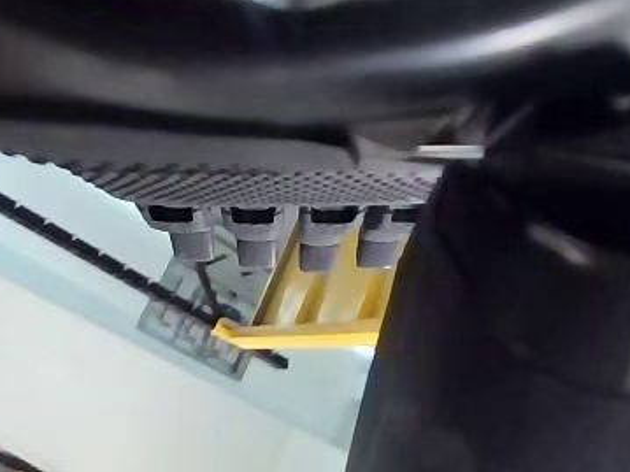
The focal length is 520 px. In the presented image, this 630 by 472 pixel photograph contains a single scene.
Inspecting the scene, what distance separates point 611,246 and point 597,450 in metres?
0.018

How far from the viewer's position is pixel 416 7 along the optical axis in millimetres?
49

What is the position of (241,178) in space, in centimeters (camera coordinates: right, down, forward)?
(-1.0, -0.7, 7.1)

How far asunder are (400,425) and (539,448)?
0.014 m

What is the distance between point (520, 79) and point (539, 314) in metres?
0.021

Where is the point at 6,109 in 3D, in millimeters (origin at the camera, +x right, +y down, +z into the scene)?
(-30, -12, 53)

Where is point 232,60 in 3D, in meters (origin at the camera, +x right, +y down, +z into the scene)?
(-0.007, -0.015, 0.049)

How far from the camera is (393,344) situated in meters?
0.060

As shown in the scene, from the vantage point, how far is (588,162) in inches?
1.95

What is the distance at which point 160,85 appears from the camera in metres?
0.050

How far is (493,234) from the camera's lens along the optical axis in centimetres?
5.1

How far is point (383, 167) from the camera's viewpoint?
62 millimetres

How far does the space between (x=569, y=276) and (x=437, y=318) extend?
0.013 meters

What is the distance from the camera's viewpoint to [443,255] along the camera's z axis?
0.180ft

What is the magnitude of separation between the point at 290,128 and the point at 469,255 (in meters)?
0.021

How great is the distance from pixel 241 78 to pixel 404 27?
0.048 feet

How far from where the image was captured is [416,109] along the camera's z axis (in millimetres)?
53

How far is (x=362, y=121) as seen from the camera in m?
0.054
